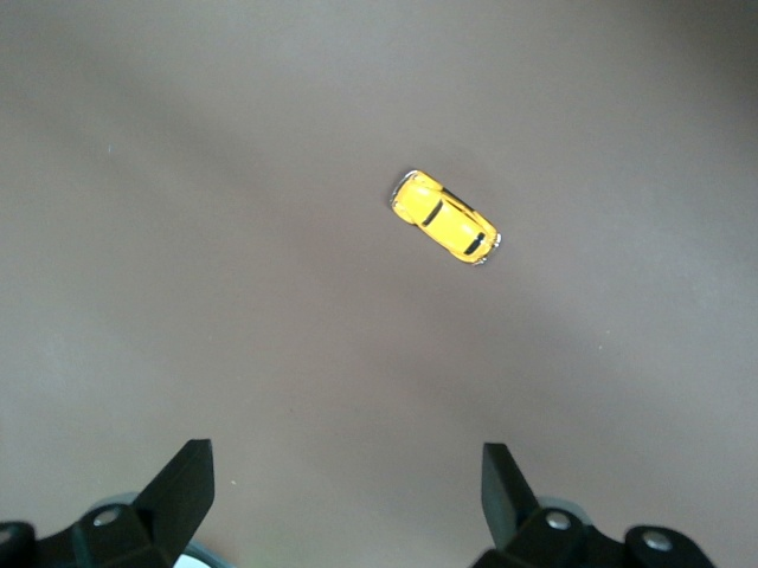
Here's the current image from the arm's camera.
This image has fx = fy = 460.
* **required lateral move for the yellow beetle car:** Right.
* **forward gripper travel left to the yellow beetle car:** 11 inches.
